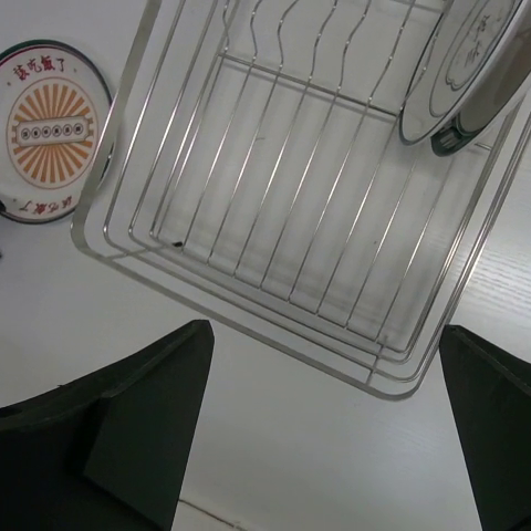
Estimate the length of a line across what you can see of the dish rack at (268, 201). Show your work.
Actual size: about 33.7 cm
Edges: (122, 72), (491, 227)
Size in the image = sqrt((491 - 122)^2 + (227 - 72)^2) = 400 px
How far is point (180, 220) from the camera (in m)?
0.455
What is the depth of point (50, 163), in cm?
48.3
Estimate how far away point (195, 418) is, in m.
0.131
